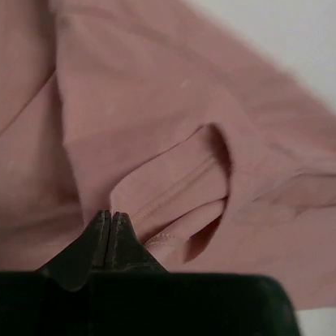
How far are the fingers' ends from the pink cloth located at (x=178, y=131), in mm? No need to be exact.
145 millimetres
